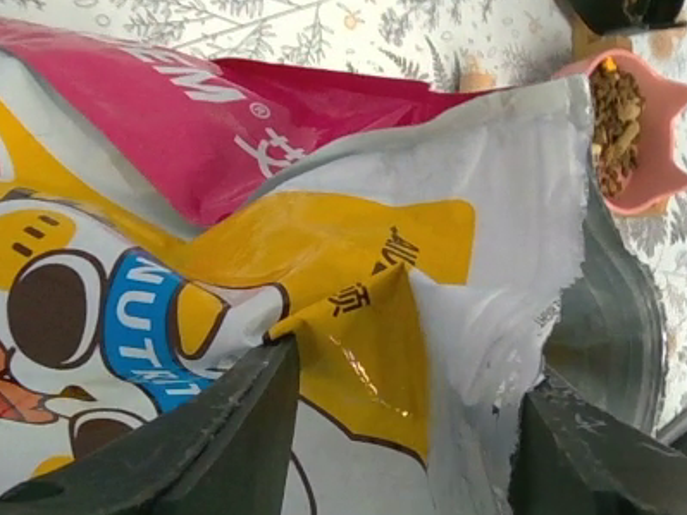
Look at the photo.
Q: Roughly how far is the bag at x=14, y=271 from the pink bowl at x=655, y=167 in the actual scene? Give it in mm. A rough figure will do. Format: JSON
A: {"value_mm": 532}
Q: how far away is pixel x=19, y=422 from the camera in this shot
Give it in mm. A rough figure will do. Format: JSON
A: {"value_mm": 175}
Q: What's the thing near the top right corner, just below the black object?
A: It's a pink bowl holding dry brown bits that look like pet food.
Q: Of pixel x=252, y=298 and pixel x=667, y=62, which has the smaller depth? Format: JSON
A: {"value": "pixel x=252, y=298"}
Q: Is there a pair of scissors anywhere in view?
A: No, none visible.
Q: Is the camera closer to the bag at x=14, y=271 than to the pink bowl at x=655, y=167? Format: JSON
A: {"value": true}
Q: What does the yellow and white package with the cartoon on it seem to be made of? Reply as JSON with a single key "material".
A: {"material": "plastic film"}
